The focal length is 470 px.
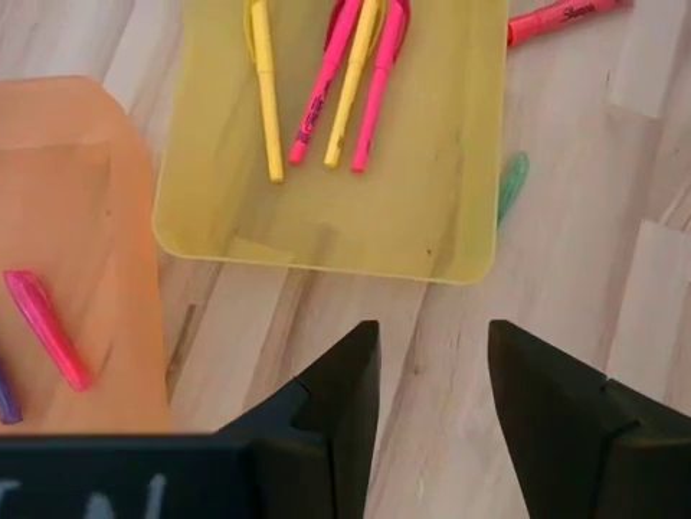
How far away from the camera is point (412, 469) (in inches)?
11.99

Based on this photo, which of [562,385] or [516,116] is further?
[516,116]

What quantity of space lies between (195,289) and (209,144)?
0.098m

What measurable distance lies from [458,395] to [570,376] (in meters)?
0.253

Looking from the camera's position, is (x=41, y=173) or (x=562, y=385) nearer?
(x=562, y=385)

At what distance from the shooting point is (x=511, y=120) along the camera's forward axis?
0.333 metres

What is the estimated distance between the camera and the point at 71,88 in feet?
0.926

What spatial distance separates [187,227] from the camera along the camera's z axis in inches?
11.78

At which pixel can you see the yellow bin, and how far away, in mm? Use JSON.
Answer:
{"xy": [364, 216], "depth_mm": 325}

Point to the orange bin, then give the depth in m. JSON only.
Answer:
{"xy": [48, 173], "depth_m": 0.329}

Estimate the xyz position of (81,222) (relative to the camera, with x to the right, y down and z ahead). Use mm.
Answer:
(-173, -24, 325)

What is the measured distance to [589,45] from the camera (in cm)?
34.0

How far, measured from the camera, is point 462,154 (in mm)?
330

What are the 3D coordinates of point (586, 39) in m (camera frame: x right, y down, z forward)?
(0.186, -0.170, 0.341)

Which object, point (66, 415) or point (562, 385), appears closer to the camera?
point (562, 385)

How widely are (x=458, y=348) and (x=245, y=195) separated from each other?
17.9 centimetres

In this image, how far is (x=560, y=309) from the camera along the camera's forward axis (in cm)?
31.6

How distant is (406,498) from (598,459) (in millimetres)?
276

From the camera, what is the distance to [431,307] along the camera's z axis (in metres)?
0.317
